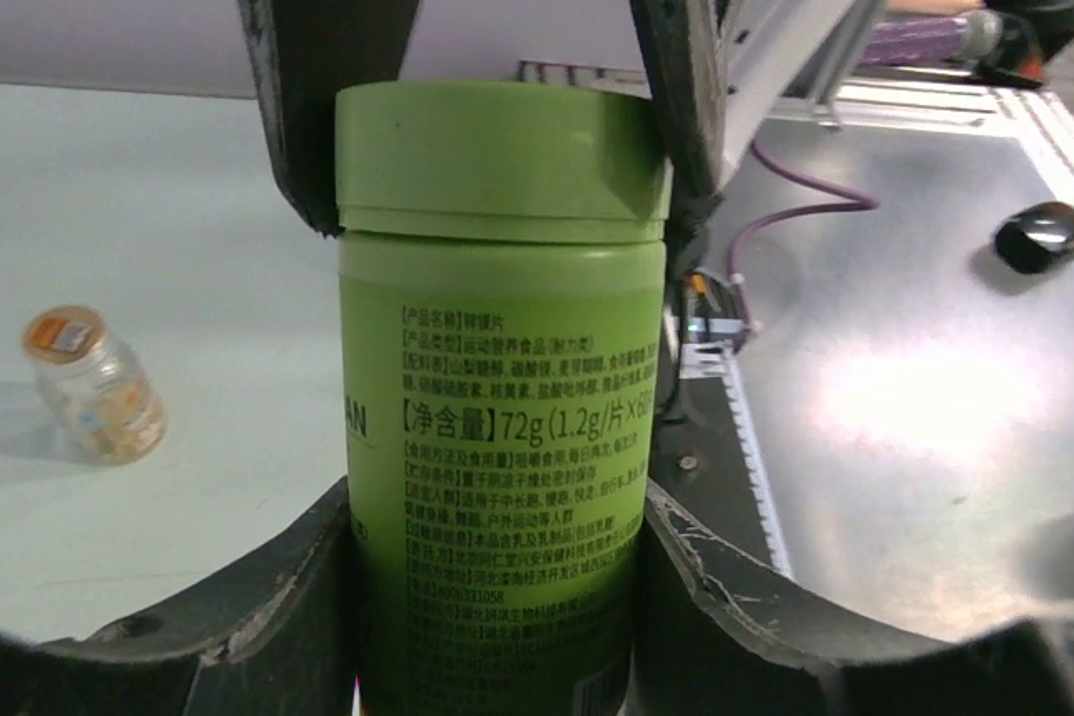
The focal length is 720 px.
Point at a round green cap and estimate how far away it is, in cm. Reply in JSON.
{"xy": [475, 159], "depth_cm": 8.4}
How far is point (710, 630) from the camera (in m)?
0.08
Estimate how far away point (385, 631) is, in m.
0.11
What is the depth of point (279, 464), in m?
0.44
